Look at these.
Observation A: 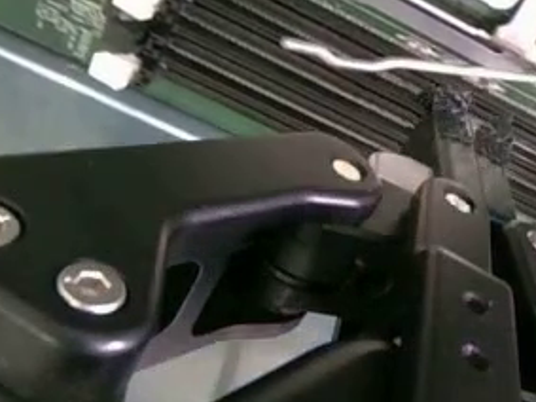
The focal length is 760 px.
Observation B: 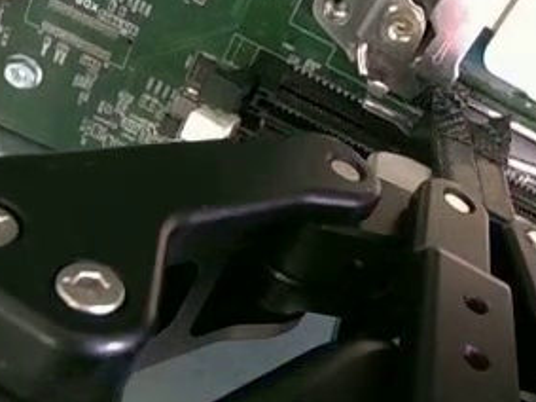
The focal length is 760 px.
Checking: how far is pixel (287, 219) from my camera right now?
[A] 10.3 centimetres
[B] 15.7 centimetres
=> A
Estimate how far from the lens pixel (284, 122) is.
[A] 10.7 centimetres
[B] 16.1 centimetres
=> B
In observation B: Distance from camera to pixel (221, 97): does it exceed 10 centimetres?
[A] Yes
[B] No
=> A
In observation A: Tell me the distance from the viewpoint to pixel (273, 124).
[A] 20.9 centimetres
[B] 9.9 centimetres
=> A
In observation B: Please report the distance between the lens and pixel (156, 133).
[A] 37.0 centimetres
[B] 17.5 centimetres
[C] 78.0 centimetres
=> B
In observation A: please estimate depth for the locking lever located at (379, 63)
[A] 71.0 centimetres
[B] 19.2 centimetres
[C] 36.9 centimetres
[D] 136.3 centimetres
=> B
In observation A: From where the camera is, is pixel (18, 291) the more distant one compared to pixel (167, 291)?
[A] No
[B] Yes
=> A
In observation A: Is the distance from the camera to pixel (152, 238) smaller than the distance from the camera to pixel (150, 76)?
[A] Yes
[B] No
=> A
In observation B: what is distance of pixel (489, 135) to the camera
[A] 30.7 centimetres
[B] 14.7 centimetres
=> B
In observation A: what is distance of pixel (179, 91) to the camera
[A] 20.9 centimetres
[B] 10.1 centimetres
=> A
